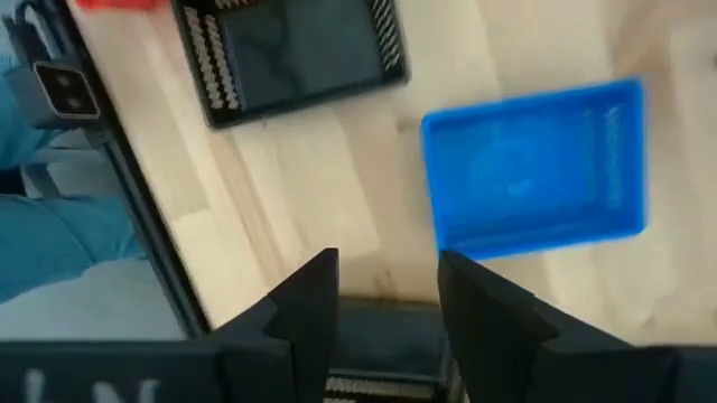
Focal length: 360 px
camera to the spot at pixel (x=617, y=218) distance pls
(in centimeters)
I'd say 27.8 cm.

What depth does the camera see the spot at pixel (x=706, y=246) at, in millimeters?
Roughly 331 mm.

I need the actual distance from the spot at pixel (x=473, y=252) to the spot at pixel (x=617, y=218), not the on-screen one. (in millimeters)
About 115 mm apart.

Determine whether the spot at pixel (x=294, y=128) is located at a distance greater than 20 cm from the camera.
Yes

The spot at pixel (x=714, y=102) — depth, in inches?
The depth is 12.1 in.

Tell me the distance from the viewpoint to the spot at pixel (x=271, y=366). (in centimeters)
Approximately 4.3 cm.

